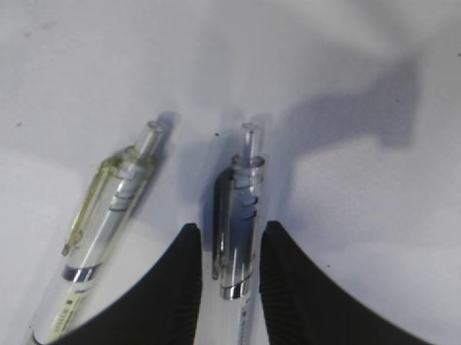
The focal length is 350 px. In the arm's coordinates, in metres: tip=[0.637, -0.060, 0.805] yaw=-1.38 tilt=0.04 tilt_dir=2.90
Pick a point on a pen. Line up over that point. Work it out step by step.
Pen: at (117, 186)
Going straight down, the gripper lands at: (228, 232)
Gap right in the picture ~ -0.035 m
Gap up in the picture ~ 0.019 m
Picture right, in the arm's axes = (cos(yaw), sin(yaw)) = (cos(-1.38), sin(-1.38)) = (0.190, -0.982)
Picture up, in the arm's axes = (-sin(yaw), cos(yaw)) = (0.982, 0.190)
Move = gap right * picture right + gap up * picture up = -0.035 * (0.190, -0.982) + 0.019 * (0.982, 0.190) = (0.012, 0.038) m
New position = tip + move = (0.637, -0.060) + (0.012, 0.038) = (0.649, -0.022) m
Length of the move = sqrt(0.012**2 + 0.038**2) = 0.040 m
Lined up already (within 0.02 m)? 0.040 >= 0.02, so no
